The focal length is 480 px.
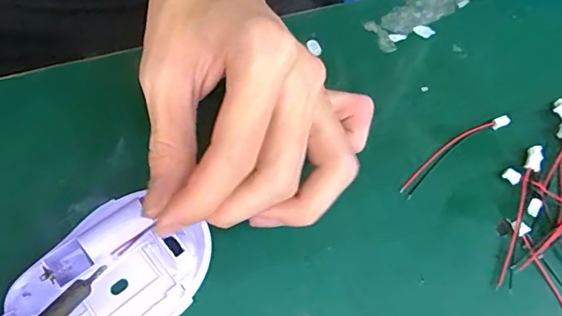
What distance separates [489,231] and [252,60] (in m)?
0.148

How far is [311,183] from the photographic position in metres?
0.204

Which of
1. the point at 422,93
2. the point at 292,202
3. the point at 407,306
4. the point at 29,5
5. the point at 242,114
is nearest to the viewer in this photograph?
the point at 242,114

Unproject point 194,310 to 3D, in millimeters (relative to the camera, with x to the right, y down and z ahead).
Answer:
(-40, 70, 213)

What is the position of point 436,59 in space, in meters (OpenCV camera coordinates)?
(0.085, -0.054, 0.281)

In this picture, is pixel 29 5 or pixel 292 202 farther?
pixel 29 5

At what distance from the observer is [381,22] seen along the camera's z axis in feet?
0.937

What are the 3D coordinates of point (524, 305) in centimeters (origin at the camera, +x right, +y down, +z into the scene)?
(11.2, 6.9, 22.9)

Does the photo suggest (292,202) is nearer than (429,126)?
Yes

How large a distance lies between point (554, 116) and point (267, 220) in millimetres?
165

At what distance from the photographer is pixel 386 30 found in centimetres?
28.3

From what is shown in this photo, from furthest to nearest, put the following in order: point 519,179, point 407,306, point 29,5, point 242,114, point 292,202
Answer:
point 29,5 → point 519,179 → point 407,306 → point 292,202 → point 242,114

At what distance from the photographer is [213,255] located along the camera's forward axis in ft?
0.721

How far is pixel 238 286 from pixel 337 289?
4.6 cm

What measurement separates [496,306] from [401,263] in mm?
47

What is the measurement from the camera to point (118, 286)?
0.214 m

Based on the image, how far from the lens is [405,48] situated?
0.281 metres

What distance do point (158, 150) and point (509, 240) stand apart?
171mm

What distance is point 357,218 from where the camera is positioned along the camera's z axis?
238 millimetres

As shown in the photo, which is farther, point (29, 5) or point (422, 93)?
point (29, 5)

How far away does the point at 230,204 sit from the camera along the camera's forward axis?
19.0 cm

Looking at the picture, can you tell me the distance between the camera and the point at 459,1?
0.974 ft

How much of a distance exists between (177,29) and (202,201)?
74 millimetres
